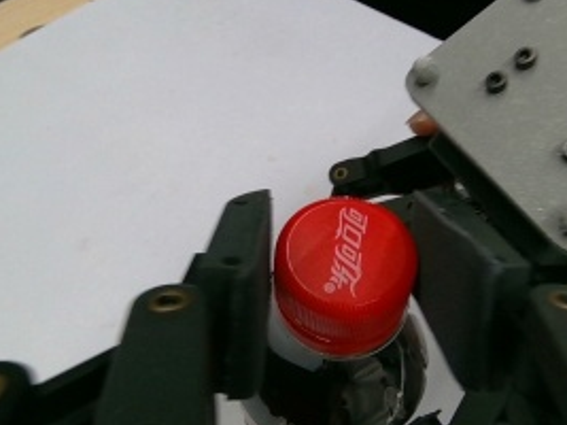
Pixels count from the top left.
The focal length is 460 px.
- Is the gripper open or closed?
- The gripper is partly open, with its jaws on either side of a bottle.
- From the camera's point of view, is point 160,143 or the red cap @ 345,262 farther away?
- point 160,143
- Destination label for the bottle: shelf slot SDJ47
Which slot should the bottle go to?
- The bottle should go to slot SDJ47.
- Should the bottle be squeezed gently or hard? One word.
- Gently
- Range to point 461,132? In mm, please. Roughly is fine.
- ~102 mm
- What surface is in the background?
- A plain white surface
